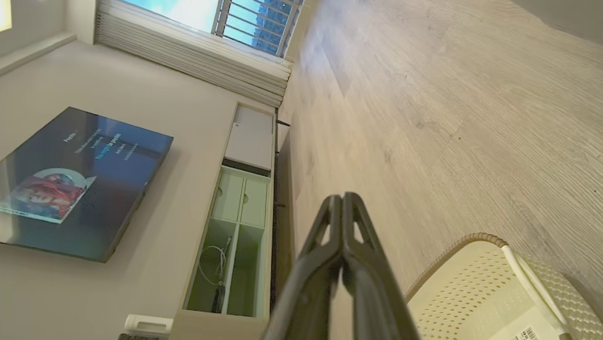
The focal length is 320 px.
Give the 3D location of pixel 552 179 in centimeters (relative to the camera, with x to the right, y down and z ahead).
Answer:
(42.7, 1.8, 49.4)

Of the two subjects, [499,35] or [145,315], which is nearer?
[499,35]

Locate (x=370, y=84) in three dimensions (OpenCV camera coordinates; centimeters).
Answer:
(31.1, -38.0, 138.6)

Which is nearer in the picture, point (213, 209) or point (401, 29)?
point (401, 29)

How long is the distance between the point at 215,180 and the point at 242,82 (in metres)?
2.240

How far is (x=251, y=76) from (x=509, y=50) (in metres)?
3.490

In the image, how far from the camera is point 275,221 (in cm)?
247.4

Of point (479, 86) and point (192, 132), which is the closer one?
point (479, 86)

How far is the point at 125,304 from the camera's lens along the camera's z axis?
160.1 cm

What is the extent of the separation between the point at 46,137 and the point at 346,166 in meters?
1.981

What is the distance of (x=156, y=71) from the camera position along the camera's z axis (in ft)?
12.125

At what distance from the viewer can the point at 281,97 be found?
398.8 cm

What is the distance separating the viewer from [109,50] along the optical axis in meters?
3.704

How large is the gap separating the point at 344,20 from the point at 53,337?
7.365 feet

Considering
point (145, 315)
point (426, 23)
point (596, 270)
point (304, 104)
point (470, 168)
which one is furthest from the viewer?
point (304, 104)

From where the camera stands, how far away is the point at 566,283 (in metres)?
0.406

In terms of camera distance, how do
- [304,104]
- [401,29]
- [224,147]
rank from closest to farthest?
[401,29] → [224,147] → [304,104]

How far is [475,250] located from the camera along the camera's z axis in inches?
18.23

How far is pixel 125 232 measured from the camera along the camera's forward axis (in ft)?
6.276

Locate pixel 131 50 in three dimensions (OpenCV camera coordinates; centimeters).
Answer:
(-188.8, -134.0, 371.4)

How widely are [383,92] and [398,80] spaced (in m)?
0.104

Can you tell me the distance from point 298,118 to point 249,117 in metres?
0.417

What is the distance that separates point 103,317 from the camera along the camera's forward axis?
152.0cm
